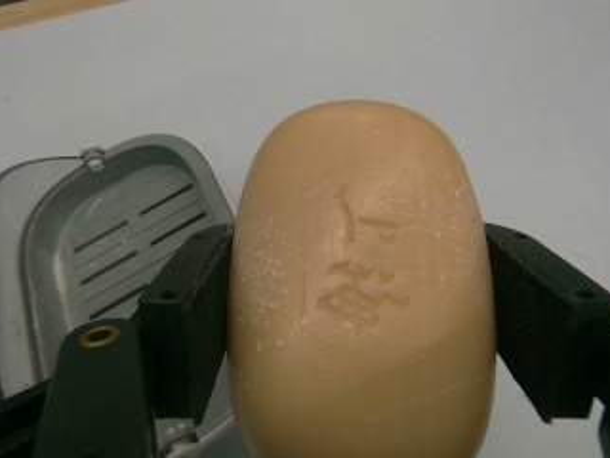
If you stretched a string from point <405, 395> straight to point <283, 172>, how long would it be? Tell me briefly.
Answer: In the real scene, point <405, 395> and point <283, 172> are separated by 0.047 m, point to point.
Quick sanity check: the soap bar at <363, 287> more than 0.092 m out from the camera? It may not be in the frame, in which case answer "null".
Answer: No.
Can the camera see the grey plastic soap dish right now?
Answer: Yes.
